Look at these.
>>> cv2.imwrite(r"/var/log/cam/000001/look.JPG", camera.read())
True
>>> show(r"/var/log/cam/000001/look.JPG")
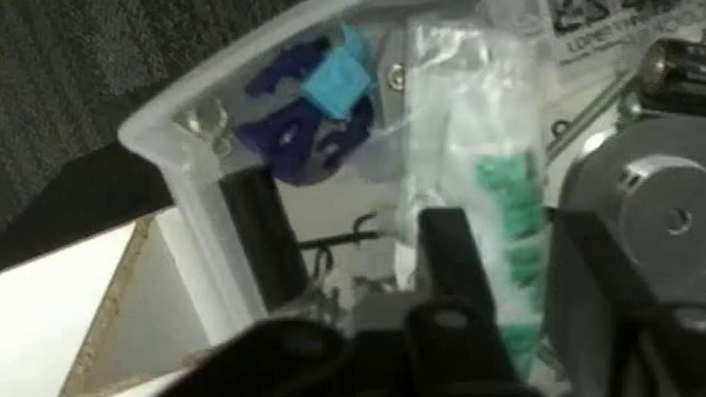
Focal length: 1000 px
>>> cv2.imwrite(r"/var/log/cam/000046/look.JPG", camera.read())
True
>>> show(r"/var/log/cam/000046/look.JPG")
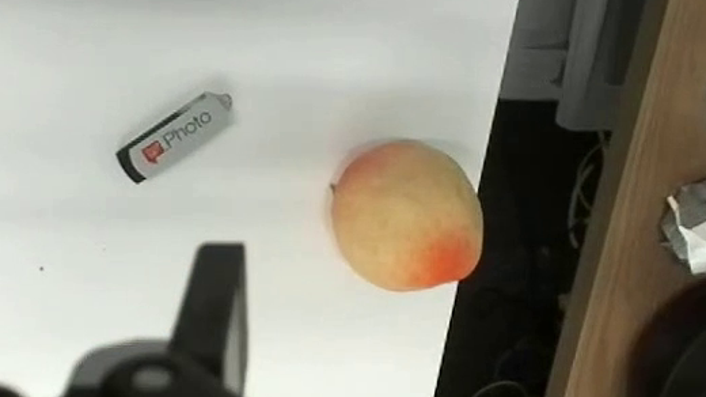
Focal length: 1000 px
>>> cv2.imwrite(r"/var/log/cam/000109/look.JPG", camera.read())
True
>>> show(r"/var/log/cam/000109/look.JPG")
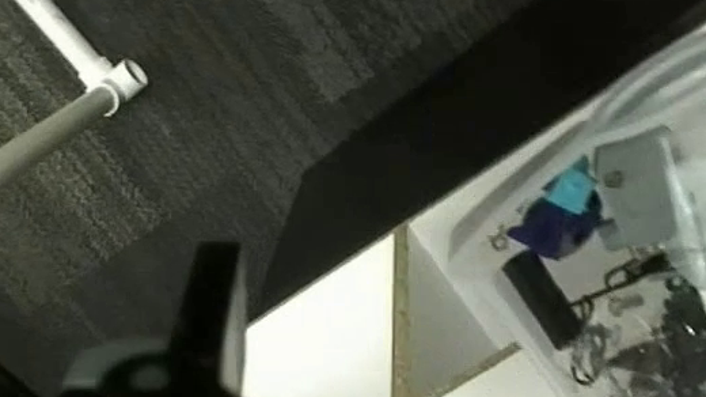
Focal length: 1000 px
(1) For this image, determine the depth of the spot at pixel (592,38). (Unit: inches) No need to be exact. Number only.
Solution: 34
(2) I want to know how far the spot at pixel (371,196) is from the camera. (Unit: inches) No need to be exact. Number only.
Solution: 36
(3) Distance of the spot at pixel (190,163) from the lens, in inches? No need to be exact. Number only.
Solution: 50
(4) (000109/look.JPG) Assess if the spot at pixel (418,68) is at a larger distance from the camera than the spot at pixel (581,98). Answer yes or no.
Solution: yes
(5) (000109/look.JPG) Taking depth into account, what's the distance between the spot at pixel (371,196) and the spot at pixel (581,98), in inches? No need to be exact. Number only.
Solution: 10
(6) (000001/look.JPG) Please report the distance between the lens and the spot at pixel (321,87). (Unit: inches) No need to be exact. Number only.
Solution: 8
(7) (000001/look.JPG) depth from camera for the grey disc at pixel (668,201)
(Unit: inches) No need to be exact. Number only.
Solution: 9
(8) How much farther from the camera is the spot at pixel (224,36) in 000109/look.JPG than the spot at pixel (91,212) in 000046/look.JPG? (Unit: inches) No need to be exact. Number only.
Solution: 30
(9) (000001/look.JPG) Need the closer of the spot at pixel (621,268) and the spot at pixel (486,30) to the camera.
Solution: spot at pixel (621,268)
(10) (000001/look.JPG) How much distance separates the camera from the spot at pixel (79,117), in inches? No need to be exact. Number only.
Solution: 44
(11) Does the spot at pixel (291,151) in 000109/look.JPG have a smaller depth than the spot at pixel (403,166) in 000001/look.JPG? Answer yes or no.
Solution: no
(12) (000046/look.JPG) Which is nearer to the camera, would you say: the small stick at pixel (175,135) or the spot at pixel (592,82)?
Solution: small stick at pixel (175,135)
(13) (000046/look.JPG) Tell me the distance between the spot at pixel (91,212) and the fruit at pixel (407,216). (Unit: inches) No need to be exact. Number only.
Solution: 6
